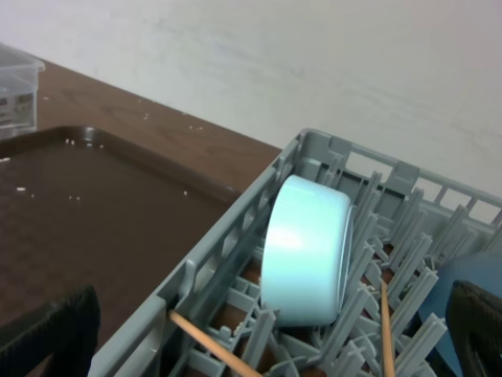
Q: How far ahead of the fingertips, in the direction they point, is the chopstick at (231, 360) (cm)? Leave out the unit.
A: 5.5
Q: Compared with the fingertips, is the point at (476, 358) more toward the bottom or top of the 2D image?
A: bottom
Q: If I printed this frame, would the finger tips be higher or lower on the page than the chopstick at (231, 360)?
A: higher
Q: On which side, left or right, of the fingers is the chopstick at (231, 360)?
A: left
